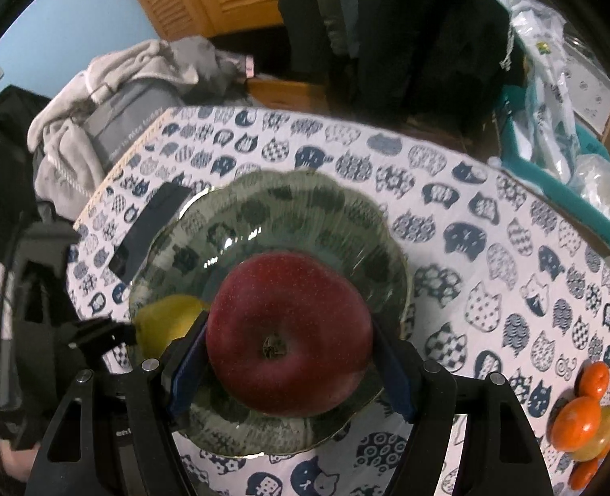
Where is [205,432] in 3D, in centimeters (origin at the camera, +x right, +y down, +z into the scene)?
(-8.2, 15.7, 15.6)

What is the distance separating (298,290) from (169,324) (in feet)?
0.383

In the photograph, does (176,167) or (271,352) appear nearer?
(271,352)

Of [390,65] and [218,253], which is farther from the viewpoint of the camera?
[390,65]

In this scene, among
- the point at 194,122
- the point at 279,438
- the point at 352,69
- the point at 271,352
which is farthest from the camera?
the point at 352,69

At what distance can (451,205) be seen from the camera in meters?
0.204

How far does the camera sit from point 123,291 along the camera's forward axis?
25.2cm

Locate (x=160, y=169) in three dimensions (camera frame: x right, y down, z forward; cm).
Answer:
(-23.6, -13.1, 34.8)

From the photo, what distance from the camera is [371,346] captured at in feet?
0.319

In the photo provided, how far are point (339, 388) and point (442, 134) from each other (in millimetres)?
707

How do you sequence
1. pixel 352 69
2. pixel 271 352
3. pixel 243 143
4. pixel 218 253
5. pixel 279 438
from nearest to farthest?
pixel 271 352
pixel 279 438
pixel 218 253
pixel 243 143
pixel 352 69

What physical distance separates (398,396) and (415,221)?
0.579ft

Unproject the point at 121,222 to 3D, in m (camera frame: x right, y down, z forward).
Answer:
(-0.289, -0.042, 0.315)

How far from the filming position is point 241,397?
85mm

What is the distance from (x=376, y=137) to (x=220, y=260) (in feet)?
0.733

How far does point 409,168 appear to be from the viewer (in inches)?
9.41

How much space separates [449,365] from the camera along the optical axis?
5.66 inches

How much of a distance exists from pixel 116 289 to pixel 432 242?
368 millimetres

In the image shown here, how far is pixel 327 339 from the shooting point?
0.279ft

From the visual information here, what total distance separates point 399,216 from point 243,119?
26.3 cm

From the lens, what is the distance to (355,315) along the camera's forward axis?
0.093 metres

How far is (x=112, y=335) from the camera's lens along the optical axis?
0.144 m

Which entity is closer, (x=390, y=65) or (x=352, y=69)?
(x=390, y=65)
